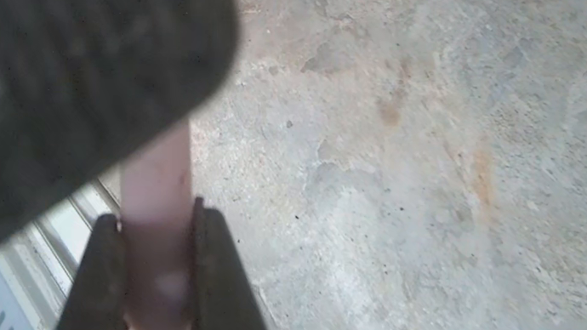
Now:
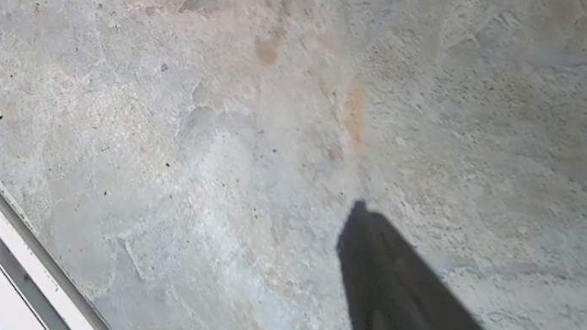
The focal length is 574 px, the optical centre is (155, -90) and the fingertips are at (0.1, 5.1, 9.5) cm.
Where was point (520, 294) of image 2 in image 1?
out of view
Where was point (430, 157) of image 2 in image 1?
[565, 224]
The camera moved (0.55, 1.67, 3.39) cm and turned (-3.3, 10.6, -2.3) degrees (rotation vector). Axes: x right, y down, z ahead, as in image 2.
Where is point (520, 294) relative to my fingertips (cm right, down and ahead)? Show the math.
Same point in image 1: out of view, so can't triangulate
Estimated depth ≈ 20.2 cm
Right of the camera ≈ 12.9 cm
Down from the camera ≈ 12.6 cm
From the fingertips = (right, down, depth) - fingertips = (12.9, 12.6, 20.2) - (0.1, 5.1, 9.5) = (12.8, 7.5, 10.7) cm
Would closing now pinch that exact spot? no
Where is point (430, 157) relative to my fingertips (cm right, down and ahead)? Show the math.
Same point in image 1: (565, 224)
Lens distortion: small, but non-square pixels can throw off triangulation
Estimated depth ≈ 22.2 cm
Right of the camera ≈ 10.7 cm
Down from the camera ≈ 8.9 cm
From the fingertips = (right, down, depth) - fingertips = (10.7, 8.9, 22.2) - (0.1, 5.1, 9.5) = (10.6, 3.8, 12.7) cm
Would closing now pinch that exact spot? no
